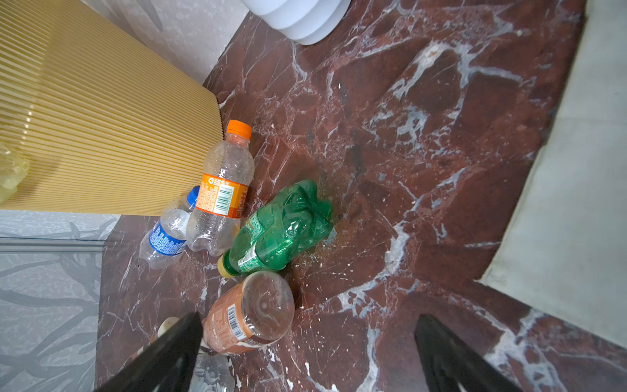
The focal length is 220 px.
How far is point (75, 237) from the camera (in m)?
0.71
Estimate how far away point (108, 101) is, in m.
0.24
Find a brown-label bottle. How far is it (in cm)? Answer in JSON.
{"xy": [250, 312], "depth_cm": 18.2}
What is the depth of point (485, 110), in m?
0.16
